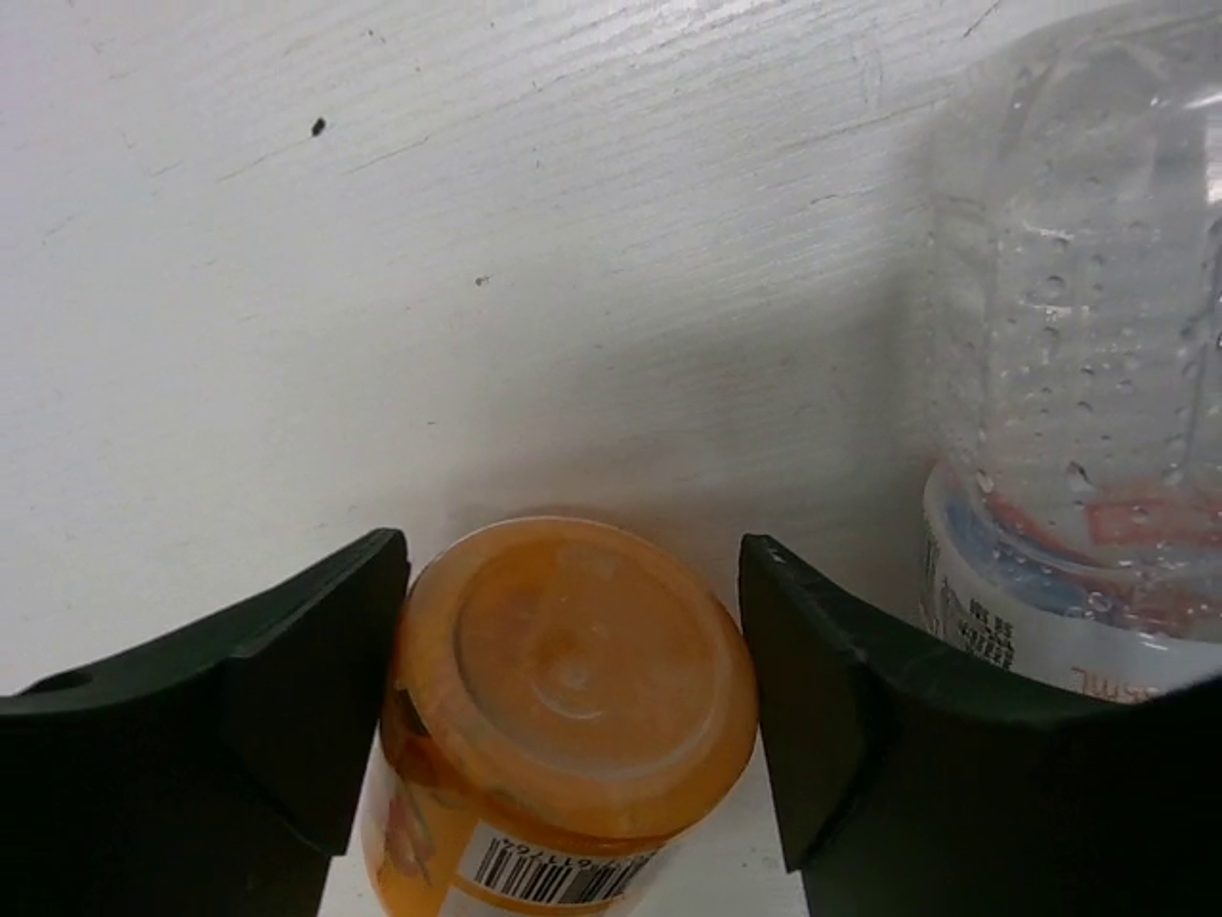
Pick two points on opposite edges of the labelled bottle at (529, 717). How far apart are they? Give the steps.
Actual span: about 6.0 cm
Endpoints: (382, 717), (755, 717)
Span in pixels = 755 - 382 = 373 px
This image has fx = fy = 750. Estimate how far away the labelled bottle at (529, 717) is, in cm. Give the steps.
Distance from the camera = focal length * actual span / span in pixels = 750 * 6.0 / 373 = 12.1 cm
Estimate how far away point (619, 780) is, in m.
0.108
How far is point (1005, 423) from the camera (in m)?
0.093
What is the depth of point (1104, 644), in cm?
9.0
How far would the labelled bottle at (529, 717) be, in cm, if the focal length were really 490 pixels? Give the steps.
Distance from the camera = focal length * actual span / span in pixels = 490 * 6.0 / 373 = 7.9 cm
